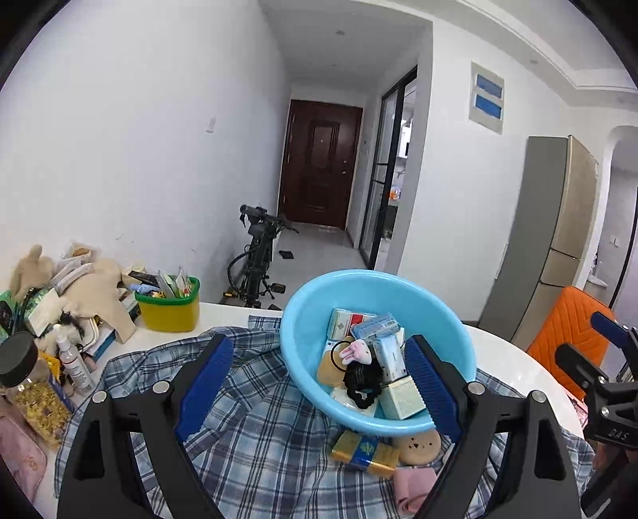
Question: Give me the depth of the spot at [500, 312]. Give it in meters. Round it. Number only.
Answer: 1.6

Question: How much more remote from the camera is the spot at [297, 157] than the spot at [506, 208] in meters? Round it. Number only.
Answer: 2.3

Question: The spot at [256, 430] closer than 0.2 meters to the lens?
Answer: No.

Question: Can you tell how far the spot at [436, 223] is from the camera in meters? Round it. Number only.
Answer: 1.5

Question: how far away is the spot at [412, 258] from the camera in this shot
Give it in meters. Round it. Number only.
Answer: 1.6

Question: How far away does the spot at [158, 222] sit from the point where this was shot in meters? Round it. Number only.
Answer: 0.8

